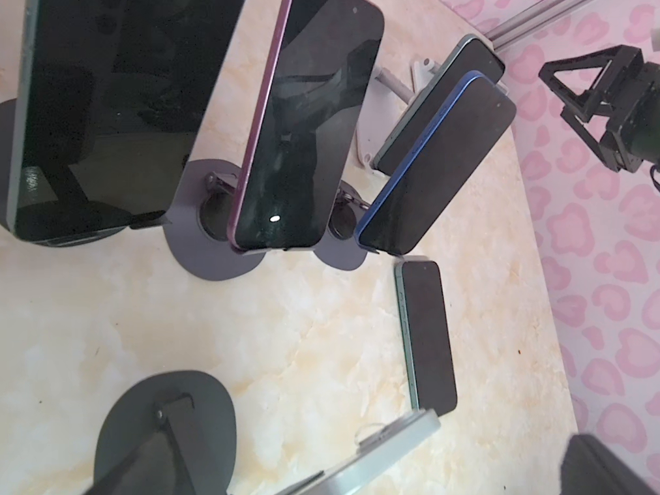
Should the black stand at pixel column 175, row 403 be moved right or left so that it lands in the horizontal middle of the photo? right
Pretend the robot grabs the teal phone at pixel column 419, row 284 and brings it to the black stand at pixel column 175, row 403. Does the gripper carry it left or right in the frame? left
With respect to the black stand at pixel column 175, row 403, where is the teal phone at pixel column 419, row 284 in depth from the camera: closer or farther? farther
